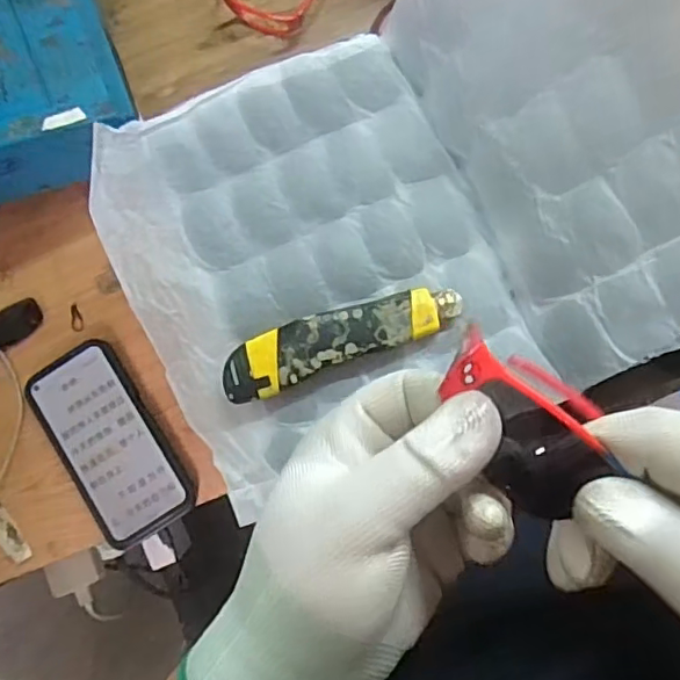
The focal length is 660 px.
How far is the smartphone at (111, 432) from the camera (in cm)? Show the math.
Opposite edges: (60, 356), (160, 529)
Actual size across the line of sight ≈ 16.3 cm
Size in pixels = √((160 − 60)² + (529 − 356)²) = 200 px
Depth = focal length × actual size ÷ size in pixels = 660 × 16.3 ÷ 200 = 53.8 cm
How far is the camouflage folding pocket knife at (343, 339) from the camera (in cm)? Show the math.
Opposite edges: (222, 381), (456, 292)
Actual size across the line of sight ≈ 15.9 cm
Size in pixels = √((456 − 222)² + (381 − 292)²) = 250 px
Depth = focal length × actual size ÷ size in pixels = 660 × 15.9 ÷ 250 = 42.0 cm
